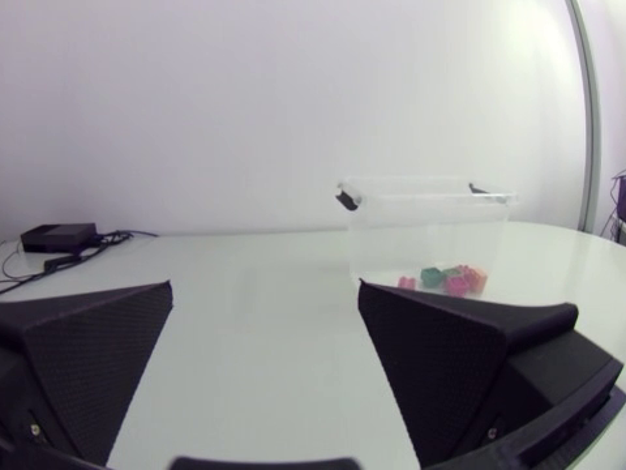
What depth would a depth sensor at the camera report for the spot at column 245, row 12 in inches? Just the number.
23.4
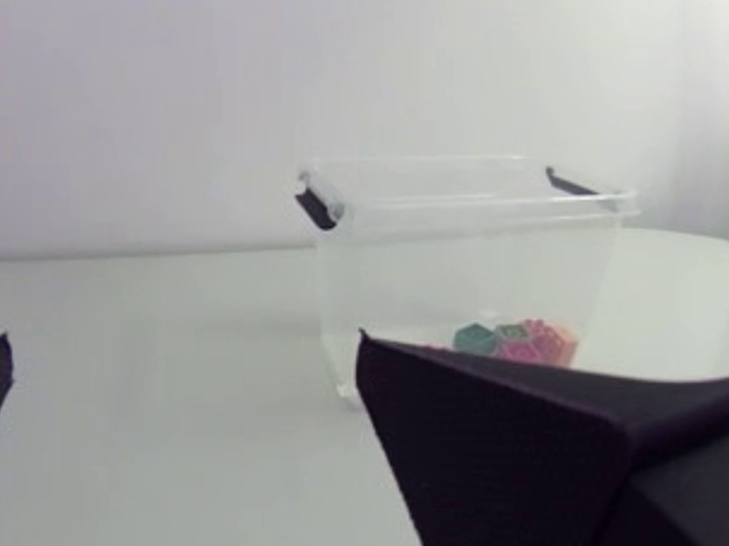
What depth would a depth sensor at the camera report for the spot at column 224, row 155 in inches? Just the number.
28.8
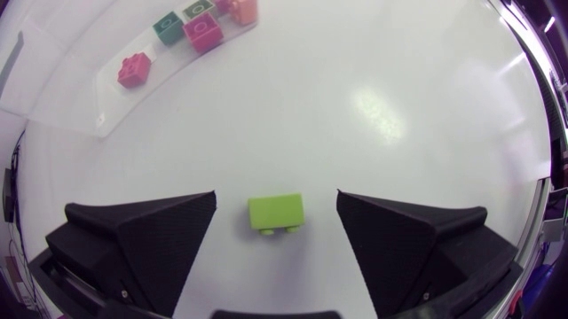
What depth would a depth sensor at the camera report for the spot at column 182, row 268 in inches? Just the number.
2.6
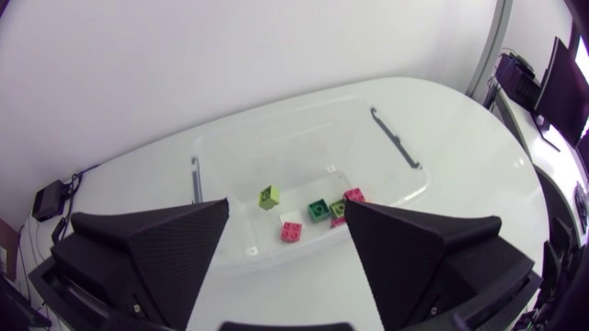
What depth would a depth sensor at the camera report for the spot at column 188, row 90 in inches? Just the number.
18.7
